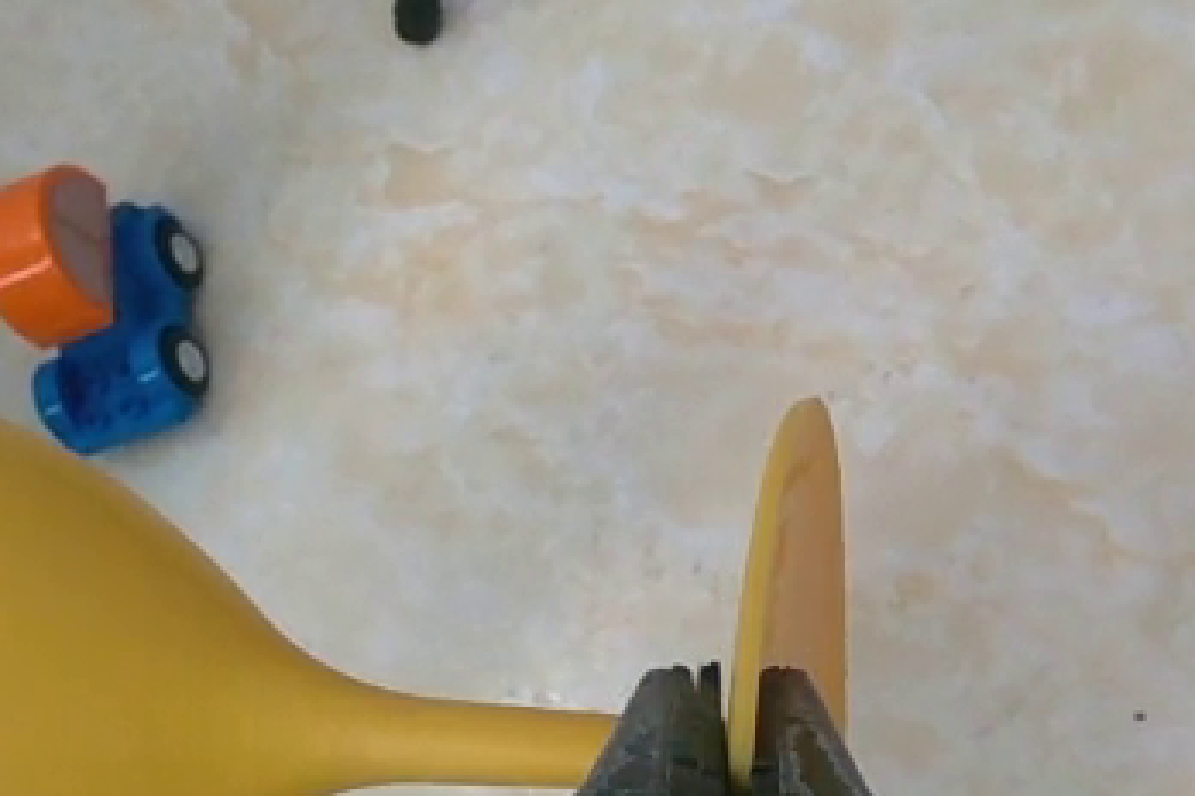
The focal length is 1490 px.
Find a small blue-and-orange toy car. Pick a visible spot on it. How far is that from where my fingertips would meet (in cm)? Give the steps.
Where the fingertips would meet: at (737, 703), depth ≈ 14.9 cm
Small blue-and-orange toy car: at (94, 265), depth ≈ 54.3 cm
Ahead = object depth - fingertip depth = 54.3 - 14.9 = 39.4 cm
Right of the fingertips ≈ -24.7 cm
Down from the fingertips ≈ -10.6 cm
Total distance = √(ahead² + right² + down²) = √(39.4² + (-24.7)² + (-10.6)²) = 47.7 cm
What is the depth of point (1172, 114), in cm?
49.4
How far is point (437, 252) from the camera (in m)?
0.561
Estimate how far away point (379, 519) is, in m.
0.532
